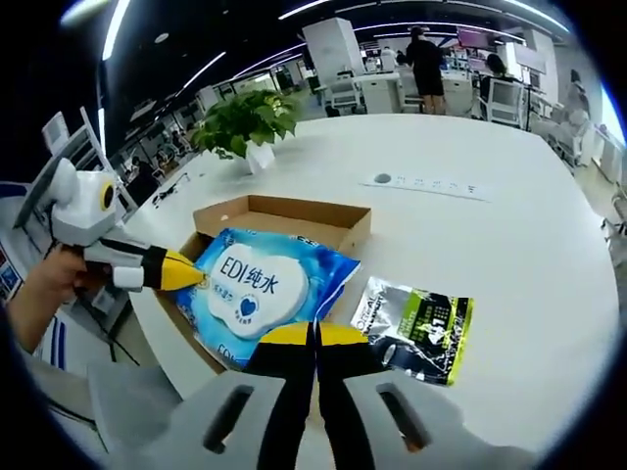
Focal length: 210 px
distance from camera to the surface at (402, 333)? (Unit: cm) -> 21.8 centimeters
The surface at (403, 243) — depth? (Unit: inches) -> 12.5 inches
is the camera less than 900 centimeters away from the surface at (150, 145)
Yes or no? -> yes
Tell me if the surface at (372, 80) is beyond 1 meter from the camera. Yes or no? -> yes
